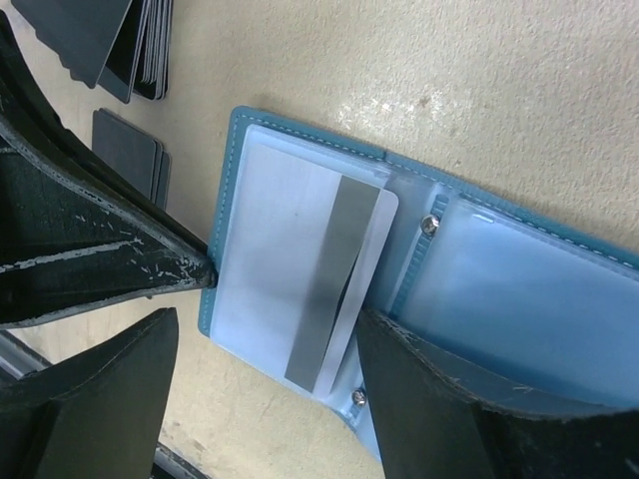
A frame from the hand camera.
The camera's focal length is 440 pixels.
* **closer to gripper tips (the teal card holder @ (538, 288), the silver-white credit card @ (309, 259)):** The silver-white credit card
